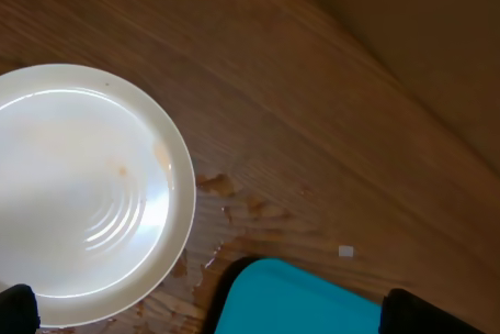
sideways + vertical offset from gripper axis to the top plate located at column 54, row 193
4.6 inches to the left, 2.2 inches down.
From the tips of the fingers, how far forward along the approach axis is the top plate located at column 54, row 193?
Approximately 6.5 inches.
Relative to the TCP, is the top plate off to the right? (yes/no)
No.
